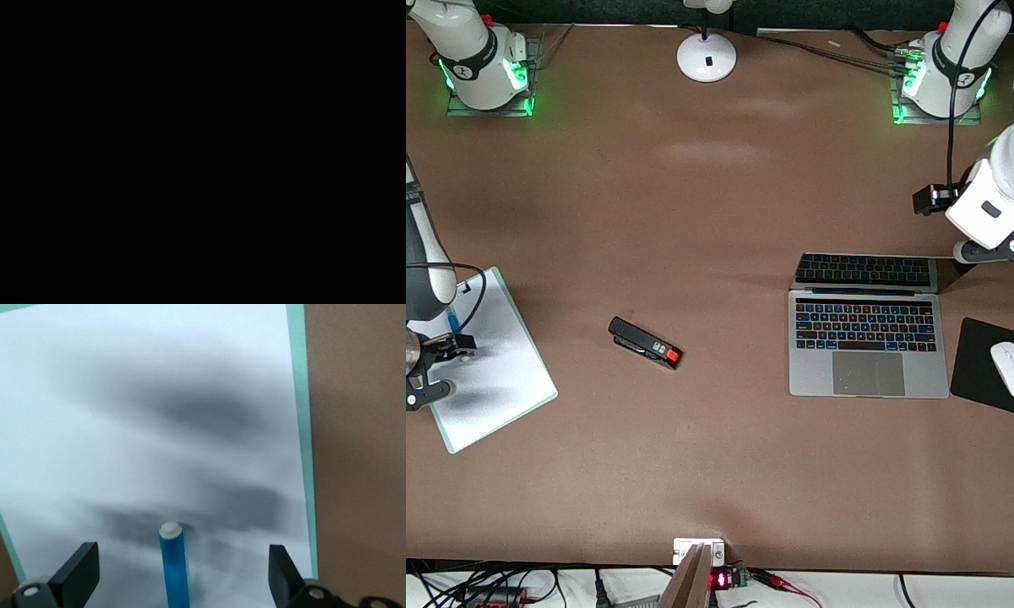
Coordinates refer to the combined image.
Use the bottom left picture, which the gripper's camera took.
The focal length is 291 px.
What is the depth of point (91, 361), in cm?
17.4
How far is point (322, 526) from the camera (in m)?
0.20
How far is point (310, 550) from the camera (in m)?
0.20
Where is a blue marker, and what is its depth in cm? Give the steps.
Pixel: (174, 579)
Opposite edges: (164, 575), (186, 572)
Size in pixels = √((186 − 164)² + (575 − 572)²) = 22 px
Real size ≈ 1.5 cm
Distance from the camera = focal length × real size / size in pixels = 291 × 1.5 / 22 = 19.8 cm
